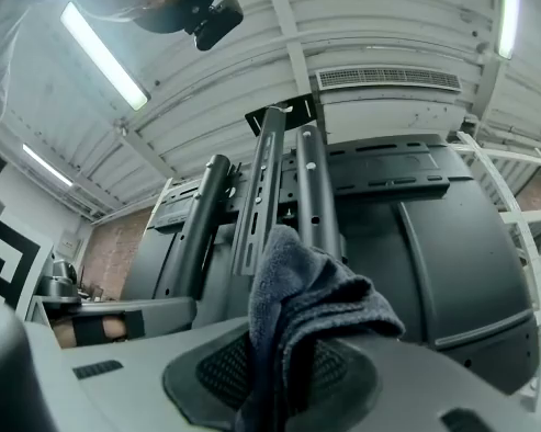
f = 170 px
I'd like to know the distance between the posts at (x=313, y=185) and the surface at (x=304, y=232).

Roughly 70 millimeters.

Assess if the posts at (x=313, y=185) is at a larger distance from the camera than the surface at (x=304, y=232).

Yes.

Give me the range from the camera to the surface at (x=359, y=155).

Roughly 281 millimeters.

